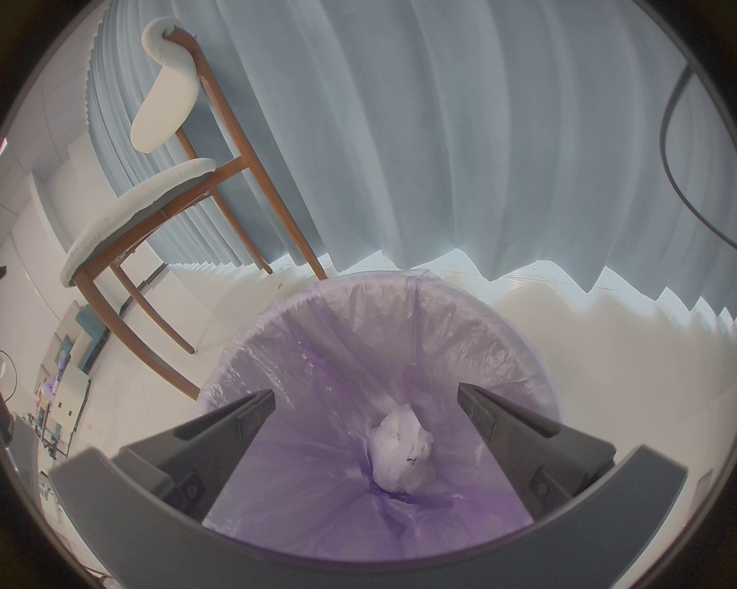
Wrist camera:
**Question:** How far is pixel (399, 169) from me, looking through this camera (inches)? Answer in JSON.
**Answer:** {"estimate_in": 12.6}

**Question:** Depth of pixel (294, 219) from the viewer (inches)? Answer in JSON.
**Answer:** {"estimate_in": 19.1}

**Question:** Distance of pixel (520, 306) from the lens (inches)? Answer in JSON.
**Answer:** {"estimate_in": 14.1}

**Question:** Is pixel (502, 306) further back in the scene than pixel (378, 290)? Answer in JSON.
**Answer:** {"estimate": true}

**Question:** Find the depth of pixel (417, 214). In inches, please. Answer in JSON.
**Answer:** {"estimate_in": 15.3}

